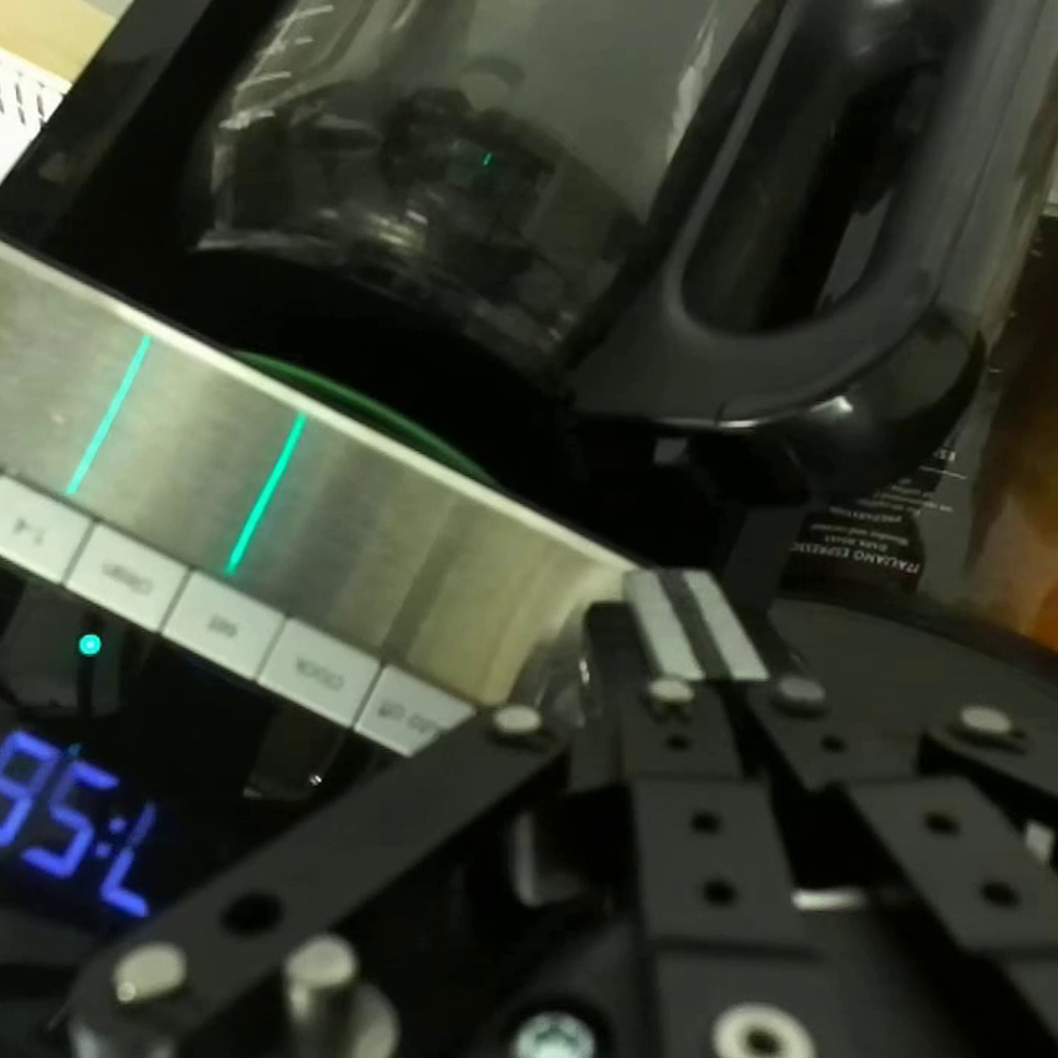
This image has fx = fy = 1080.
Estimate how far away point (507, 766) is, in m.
0.113
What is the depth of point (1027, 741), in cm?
12.0
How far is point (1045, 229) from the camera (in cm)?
35.9
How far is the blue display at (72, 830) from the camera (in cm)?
14.8
